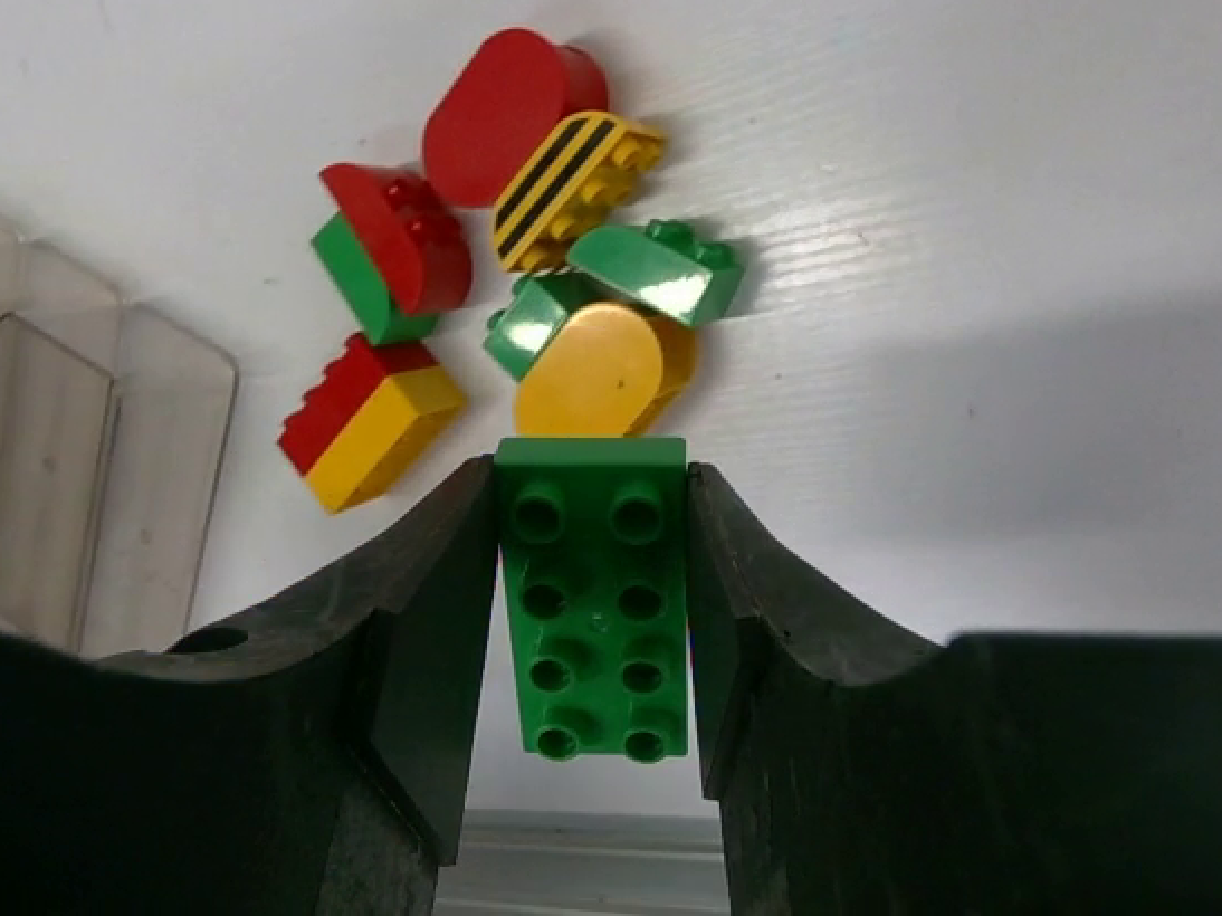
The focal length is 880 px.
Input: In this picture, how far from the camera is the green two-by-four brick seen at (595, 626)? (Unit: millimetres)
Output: roughly 150 millimetres
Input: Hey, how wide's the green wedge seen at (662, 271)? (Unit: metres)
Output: roughly 0.028 metres
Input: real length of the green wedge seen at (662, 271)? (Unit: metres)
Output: roughly 0.049 metres
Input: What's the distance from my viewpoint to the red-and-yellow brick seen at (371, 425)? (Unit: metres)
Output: roughly 0.324 metres
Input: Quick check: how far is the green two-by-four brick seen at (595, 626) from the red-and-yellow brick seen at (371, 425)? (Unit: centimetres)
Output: roughly 19.7 centimetres
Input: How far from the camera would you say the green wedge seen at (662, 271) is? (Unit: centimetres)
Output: roughly 26.7 centimetres
